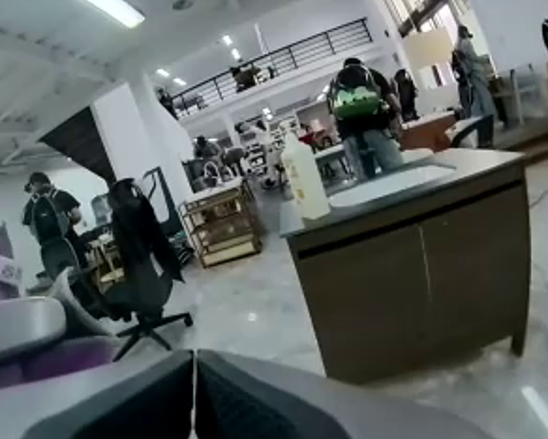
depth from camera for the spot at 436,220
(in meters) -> 0.851 m or so.
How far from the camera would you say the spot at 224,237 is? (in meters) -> About 3.538 m from the camera.
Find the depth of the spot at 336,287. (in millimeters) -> Looks like 912 mm.
